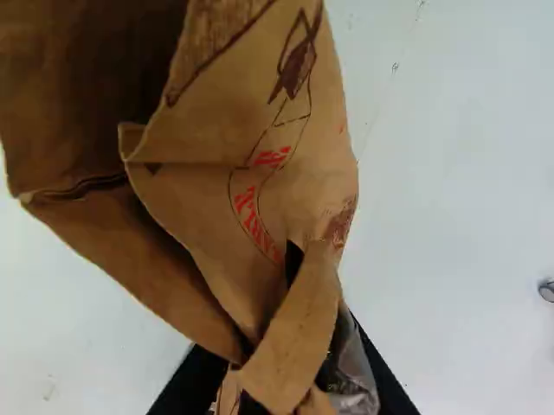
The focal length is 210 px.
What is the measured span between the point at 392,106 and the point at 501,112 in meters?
0.361

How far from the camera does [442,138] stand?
65.2cm

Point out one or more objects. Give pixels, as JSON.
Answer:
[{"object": "bag", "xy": [252, 191]}]

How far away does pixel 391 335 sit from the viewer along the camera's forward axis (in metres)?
0.724

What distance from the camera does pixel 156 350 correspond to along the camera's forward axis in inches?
29.16

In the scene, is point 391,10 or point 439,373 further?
point 439,373

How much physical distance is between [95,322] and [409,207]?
117.7cm

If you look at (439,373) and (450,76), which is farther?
(439,373)

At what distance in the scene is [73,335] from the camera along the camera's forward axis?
0.733 metres

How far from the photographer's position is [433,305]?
0.710 m

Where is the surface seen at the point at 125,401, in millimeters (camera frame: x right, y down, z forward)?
(-618, 723, 767)

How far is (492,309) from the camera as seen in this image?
705mm

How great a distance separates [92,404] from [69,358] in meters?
0.216

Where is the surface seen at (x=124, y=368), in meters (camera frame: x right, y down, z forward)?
(-0.599, 0.574, 0.750)

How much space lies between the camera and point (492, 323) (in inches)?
27.94

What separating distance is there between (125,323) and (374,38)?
1.267 metres

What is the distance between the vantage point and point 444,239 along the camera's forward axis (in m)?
0.688

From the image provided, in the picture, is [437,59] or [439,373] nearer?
[437,59]
